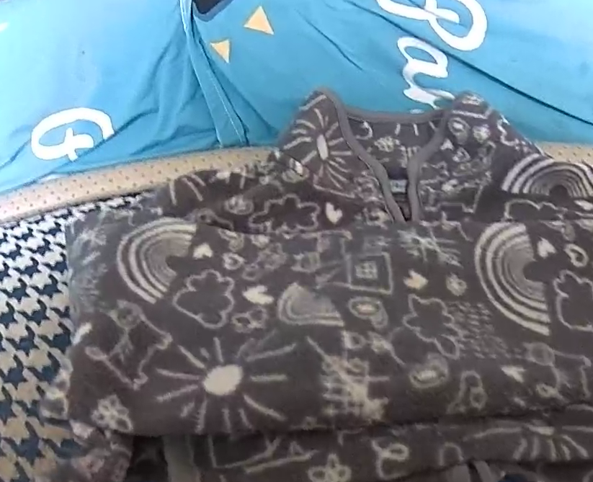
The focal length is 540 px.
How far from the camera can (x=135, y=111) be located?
40.4cm

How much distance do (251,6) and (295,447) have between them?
12.70 inches

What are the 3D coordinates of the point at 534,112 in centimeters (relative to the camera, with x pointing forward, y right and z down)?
(40.0, 18.9, -11.2)

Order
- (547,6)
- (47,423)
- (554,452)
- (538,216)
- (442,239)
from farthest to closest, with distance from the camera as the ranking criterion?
(547,6) → (538,216) → (442,239) → (47,423) → (554,452)

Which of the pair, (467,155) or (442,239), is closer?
(442,239)

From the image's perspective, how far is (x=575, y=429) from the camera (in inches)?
7.30

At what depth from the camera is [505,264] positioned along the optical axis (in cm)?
26.0

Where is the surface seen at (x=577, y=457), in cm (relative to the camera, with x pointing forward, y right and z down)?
(17.5, 10.9, 8.0)

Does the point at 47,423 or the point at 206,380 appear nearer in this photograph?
the point at 206,380

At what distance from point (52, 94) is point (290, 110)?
0.641 ft

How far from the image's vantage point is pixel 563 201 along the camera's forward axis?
12.77 inches

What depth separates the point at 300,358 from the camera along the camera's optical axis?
205 millimetres

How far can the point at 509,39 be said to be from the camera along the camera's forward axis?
0.383m

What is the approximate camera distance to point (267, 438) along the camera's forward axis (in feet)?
0.656

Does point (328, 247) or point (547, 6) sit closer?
point (328, 247)

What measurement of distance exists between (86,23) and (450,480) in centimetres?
40.8

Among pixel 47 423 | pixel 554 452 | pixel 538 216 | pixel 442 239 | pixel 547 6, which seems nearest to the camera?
pixel 554 452

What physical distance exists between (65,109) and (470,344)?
1.177 feet

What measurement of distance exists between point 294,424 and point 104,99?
0.320m

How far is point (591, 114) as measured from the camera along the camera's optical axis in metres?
0.396

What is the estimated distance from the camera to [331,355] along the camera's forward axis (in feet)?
0.672

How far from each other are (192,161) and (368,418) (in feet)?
0.870

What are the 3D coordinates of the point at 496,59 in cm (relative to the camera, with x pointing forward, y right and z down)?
(38.7, 15.2, -14.9)
